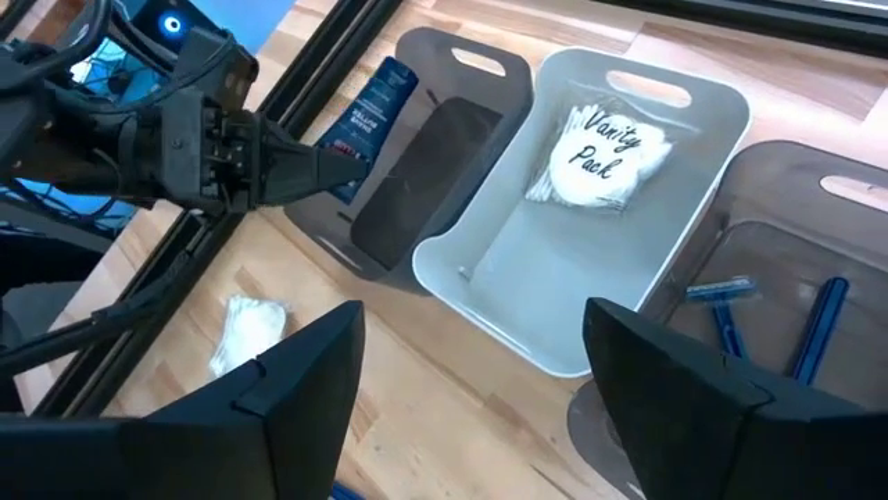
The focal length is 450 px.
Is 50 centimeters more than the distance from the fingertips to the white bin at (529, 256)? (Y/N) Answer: Y.
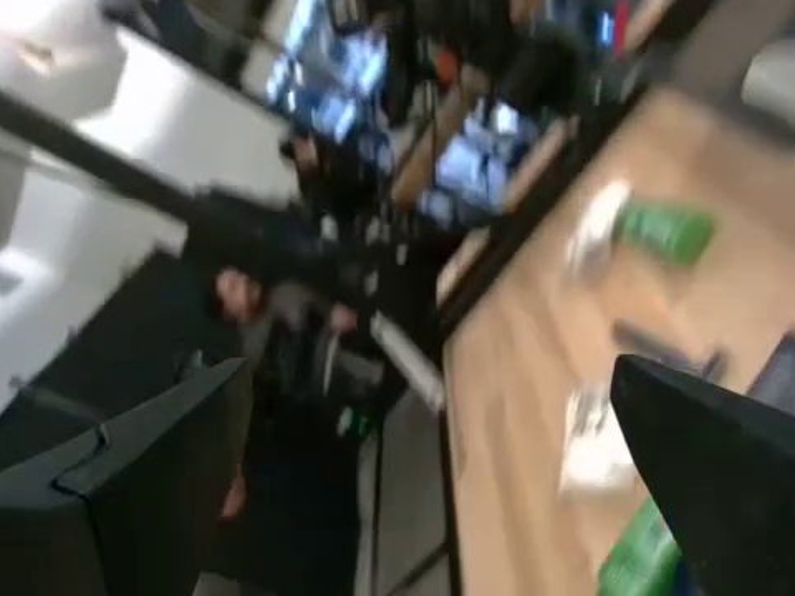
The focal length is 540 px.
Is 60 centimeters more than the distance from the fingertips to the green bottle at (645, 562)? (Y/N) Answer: Y.
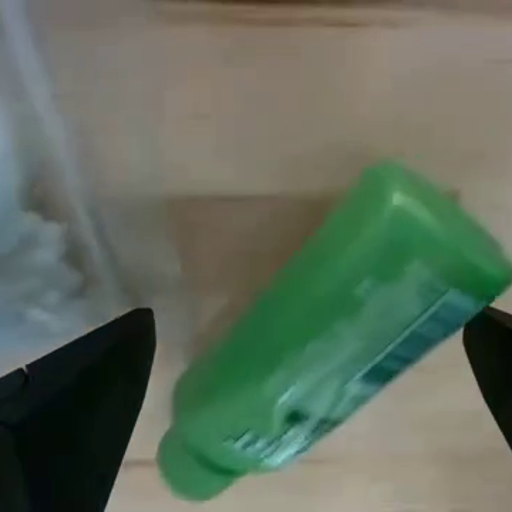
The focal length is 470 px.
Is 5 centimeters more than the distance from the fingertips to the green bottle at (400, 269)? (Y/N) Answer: Y.
